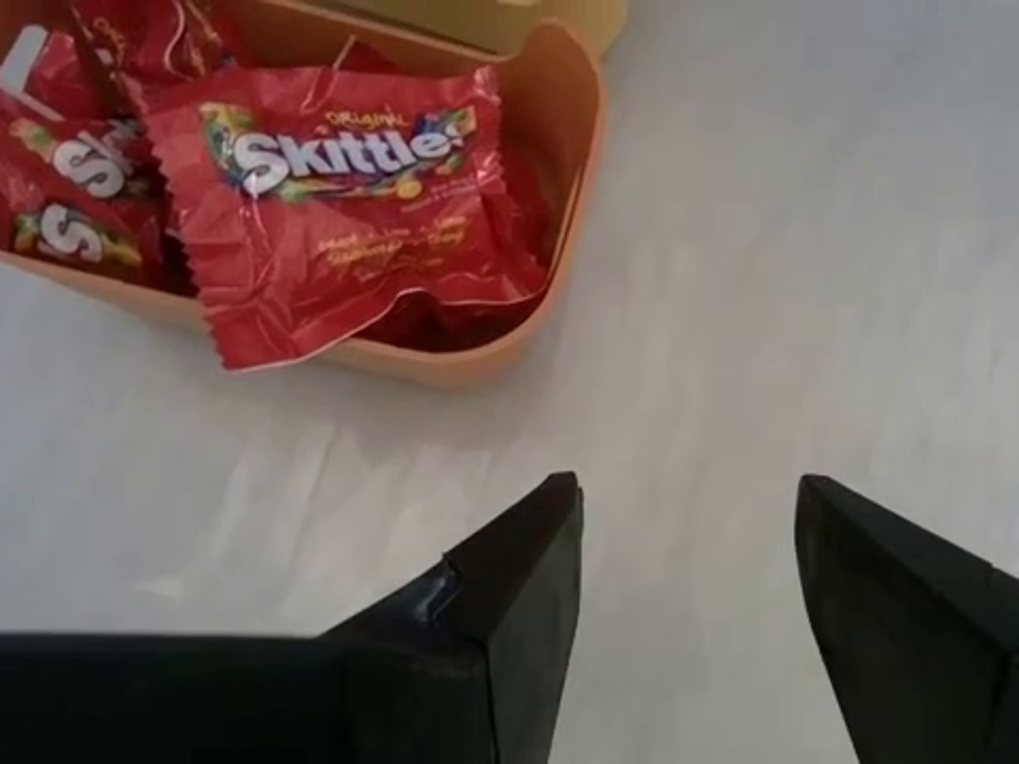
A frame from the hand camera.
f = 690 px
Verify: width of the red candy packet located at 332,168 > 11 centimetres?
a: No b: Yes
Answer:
a: No
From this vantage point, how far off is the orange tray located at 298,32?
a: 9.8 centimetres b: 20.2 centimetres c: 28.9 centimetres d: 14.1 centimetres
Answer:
b: 20.2 centimetres
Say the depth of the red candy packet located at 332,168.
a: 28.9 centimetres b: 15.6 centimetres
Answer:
b: 15.6 centimetres
